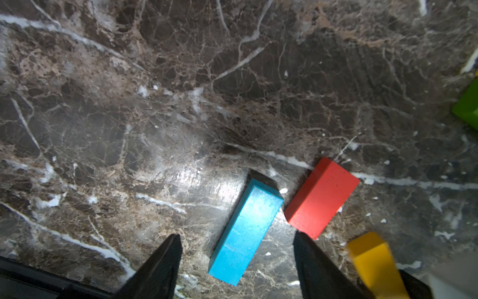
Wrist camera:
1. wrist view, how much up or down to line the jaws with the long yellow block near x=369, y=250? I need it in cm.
Down by 5.8cm
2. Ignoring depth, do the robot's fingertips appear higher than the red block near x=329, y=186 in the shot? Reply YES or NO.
NO
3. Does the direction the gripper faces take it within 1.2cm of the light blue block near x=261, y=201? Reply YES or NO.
NO
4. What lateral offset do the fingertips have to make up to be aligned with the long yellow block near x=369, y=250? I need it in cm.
Right by 12.0cm
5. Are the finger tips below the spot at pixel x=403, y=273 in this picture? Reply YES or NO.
NO
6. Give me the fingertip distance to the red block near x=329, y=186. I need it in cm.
8.8cm
